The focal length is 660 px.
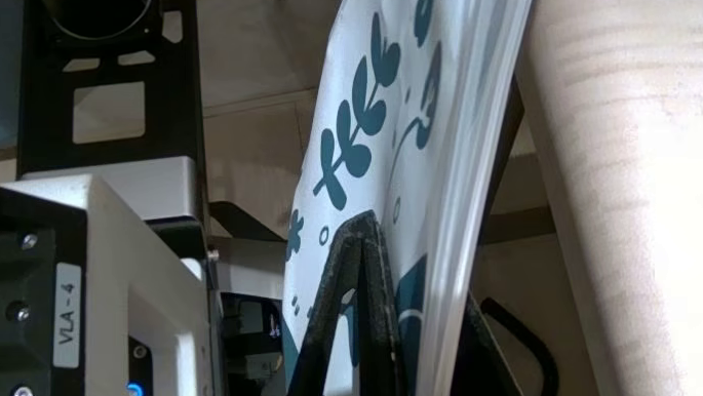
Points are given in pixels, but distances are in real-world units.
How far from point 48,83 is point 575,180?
1.529 feet

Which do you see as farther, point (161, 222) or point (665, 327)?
point (161, 222)

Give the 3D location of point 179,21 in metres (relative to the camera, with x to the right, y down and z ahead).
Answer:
(-0.163, -0.166, 0.630)

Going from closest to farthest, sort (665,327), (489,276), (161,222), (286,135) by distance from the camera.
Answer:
(665,327), (161,222), (489,276), (286,135)

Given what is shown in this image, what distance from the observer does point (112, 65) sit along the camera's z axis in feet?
1.96

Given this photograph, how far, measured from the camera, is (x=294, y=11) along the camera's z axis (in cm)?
139.2

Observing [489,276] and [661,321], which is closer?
[661,321]

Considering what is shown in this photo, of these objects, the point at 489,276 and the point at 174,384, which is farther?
the point at 489,276

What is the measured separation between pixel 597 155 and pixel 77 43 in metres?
0.46

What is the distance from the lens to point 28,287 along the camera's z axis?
245 mm

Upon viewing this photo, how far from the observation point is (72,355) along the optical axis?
9.65 inches

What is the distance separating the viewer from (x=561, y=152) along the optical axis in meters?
0.35

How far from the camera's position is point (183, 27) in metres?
0.61

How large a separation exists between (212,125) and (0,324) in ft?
3.60

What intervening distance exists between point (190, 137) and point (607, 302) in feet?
1.21

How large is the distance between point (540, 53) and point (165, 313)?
26.2 cm

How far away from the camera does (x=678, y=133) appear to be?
32.1 centimetres

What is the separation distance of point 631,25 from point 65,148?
0.44m

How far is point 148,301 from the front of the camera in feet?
1.18

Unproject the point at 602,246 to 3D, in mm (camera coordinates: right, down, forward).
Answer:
(122, 24, 322)

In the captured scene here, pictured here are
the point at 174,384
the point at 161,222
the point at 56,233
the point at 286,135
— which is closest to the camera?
the point at 56,233

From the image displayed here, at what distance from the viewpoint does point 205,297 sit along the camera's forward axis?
51.2 centimetres

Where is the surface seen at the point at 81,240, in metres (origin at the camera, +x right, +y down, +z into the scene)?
(-0.111, 0.017, 0.267)
